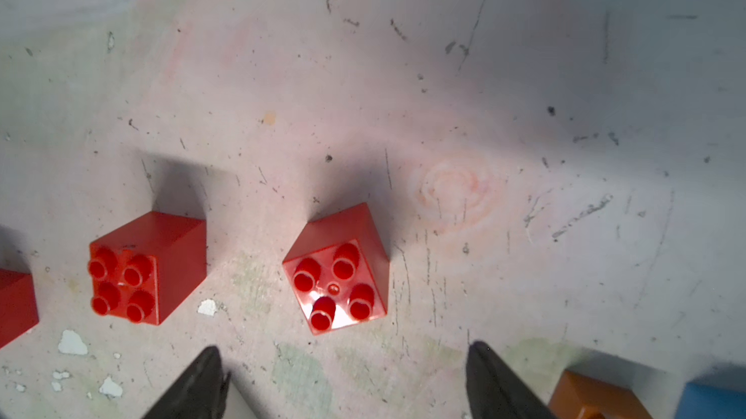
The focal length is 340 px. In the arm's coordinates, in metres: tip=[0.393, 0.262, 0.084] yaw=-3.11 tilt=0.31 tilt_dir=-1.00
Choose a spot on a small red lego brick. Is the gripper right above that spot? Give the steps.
Small red lego brick: at (337, 262)
Spot straight below the gripper: (353, 290)
Error right in the picture ≈ -0.007 m
Error up in the picture ≈ 0.009 m
Picture right, in the arm's axes = (cos(yaw), sin(yaw)) = (cos(-3.11), sin(-3.11)) = (-1.000, -0.032)
Picture up, in the arm's axes = (-sin(yaw), cos(yaw)) = (0.032, -1.000)
Move = error right × picture right + error up × picture up = -0.007 × (-1.000, -0.032) + 0.009 × (0.032, -1.000) = (0.007, -0.009) m
Target = tip + move = (0.393, 0.262) + (0.007, -0.009) = (0.400, 0.253) m
Length of the move = √(0.007² + (-0.009)²) = 0.011 m
Lined up (within 0.02 m)? 0.011 < 0.02, so yes
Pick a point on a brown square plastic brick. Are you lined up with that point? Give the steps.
Brown square plastic brick: at (601, 412)
Spot straight below the gripper: (353, 290)
Error right in the picture ≈ 0.105 m
Error up in the picture ≈ -0.057 m
Picture right, in the arm's axes = (cos(yaw), sin(yaw)) = (cos(-3.11), sin(-3.11)) = (-1.000, -0.032)
Picture up, in the arm's axes = (-sin(yaw), cos(yaw)) = (0.032, -1.000)
Move = error right × picture right + error up × picture up = 0.105 × (-1.000, -0.032) + (-0.057) × (0.032, -1.000) = (-0.107, 0.054) m
Target = tip + move = (0.393, 0.262) + (-0.107, 0.054) = (0.286, 0.316) m
Length of the move = √((-0.107)² + 0.054²) = 0.120 m
Lined up (within 0.02 m)? 0.120 ≥ 0.02, so no
